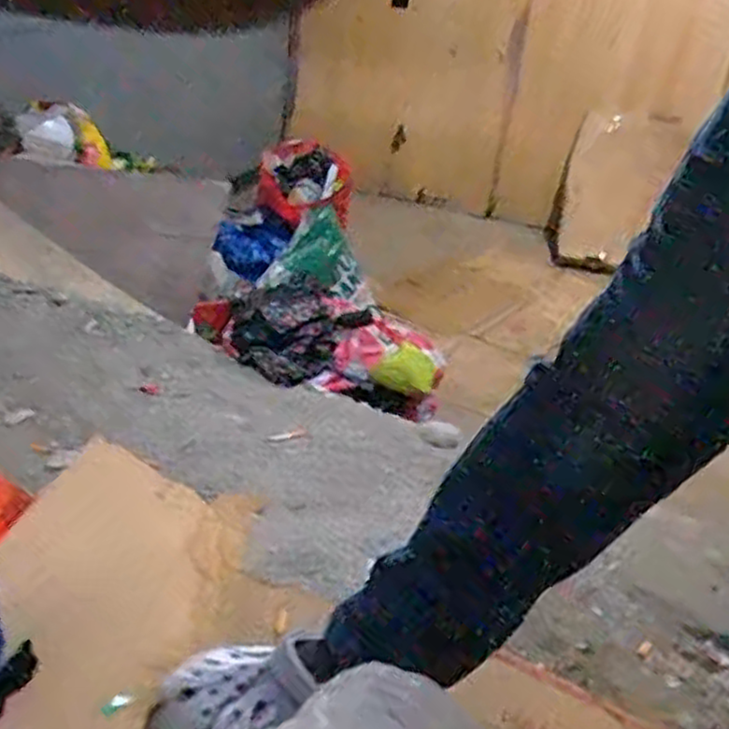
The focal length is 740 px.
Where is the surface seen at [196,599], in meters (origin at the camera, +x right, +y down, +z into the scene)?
(-0.185, 0.257, 0.813)

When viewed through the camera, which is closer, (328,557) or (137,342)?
(328,557)

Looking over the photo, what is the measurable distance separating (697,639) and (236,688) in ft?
1.999

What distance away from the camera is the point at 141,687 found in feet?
2.250

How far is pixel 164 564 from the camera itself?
83.8 centimetres

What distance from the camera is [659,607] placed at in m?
0.990

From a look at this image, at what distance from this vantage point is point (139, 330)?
1.407 m

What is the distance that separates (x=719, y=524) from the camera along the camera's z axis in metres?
1.046

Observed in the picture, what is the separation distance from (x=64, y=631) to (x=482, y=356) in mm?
2091

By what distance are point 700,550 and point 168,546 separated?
0.689m

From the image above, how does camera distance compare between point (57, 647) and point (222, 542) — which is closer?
point (57, 647)

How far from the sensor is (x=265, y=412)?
121.0 centimetres

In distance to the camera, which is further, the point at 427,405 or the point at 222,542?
the point at 427,405

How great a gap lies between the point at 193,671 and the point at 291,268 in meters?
1.304

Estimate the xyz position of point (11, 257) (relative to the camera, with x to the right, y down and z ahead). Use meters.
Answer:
(-0.754, -0.227, 1.519)

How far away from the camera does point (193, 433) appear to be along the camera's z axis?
111.9cm

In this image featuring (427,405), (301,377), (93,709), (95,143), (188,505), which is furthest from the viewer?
(95,143)

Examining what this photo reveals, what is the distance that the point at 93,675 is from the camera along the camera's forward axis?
668mm

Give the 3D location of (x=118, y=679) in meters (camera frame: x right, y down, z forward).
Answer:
(-0.227, 0.289, 0.679)

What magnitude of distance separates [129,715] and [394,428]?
69.5 cm

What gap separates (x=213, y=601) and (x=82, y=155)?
171.4 cm

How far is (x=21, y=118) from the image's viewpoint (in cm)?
185.6

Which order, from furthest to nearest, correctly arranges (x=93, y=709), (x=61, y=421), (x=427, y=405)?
(x=427, y=405) > (x=61, y=421) > (x=93, y=709)
